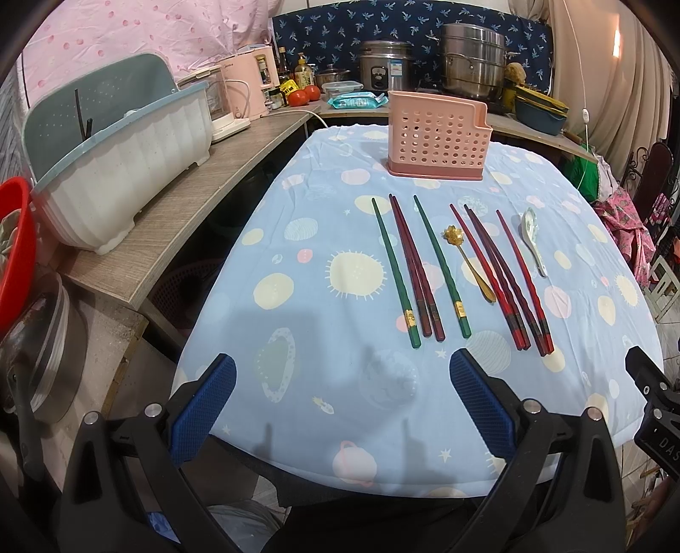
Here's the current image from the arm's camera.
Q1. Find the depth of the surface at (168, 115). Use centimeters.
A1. Around 31.8cm.

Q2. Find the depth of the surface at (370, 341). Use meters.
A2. Around 0.235m.

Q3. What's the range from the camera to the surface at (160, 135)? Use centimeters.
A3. Around 32.0cm.

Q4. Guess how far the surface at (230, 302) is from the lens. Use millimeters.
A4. Around 279mm.

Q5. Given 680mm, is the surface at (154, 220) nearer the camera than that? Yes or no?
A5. Yes.

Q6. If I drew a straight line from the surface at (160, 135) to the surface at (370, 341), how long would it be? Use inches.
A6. Around 18.0in.

